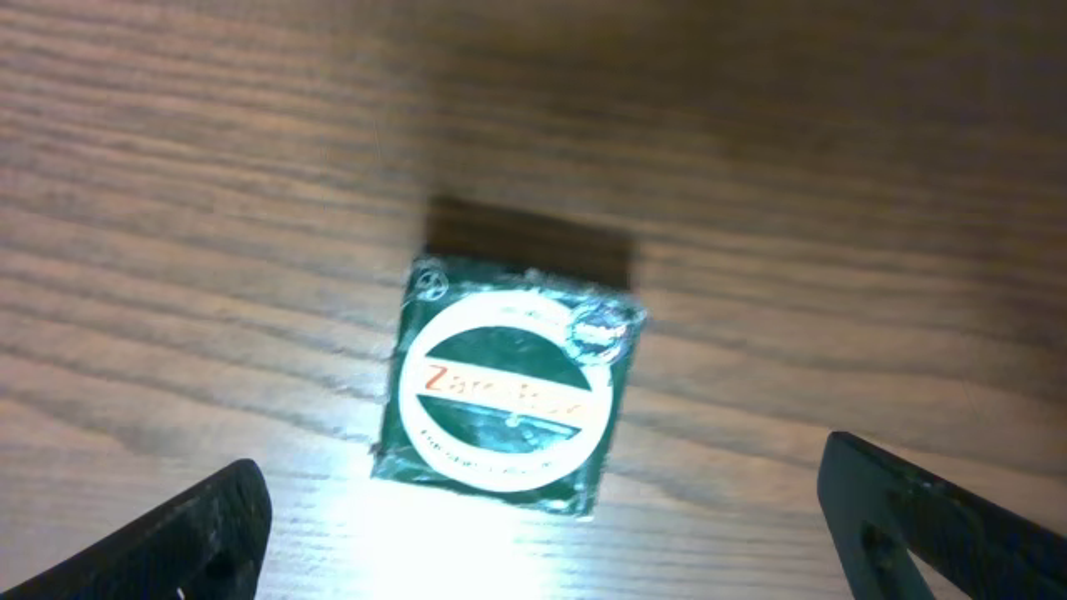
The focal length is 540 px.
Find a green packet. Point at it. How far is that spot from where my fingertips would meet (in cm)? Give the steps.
Where the fingertips would meet: pixel (527, 496), depth: about 9.5 cm
Green packet: pixel (512, 357), depth: about 14.0 cm
Ahead = object depth - fingertip depth = 14.0 - 9.5 = 4.5 cm
Right of the fingertips: about -0.4 cm
Down from the fingertips: about -2.0 cm
Total distance = sqrt(ahead^2 + right^2 + down^2) = sqrt(4.5^2 + (-0.4)^2 + (-2.0)^2) = 4.9 cm
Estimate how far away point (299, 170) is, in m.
0.158
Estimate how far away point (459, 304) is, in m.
0.139
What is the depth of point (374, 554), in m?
0.179
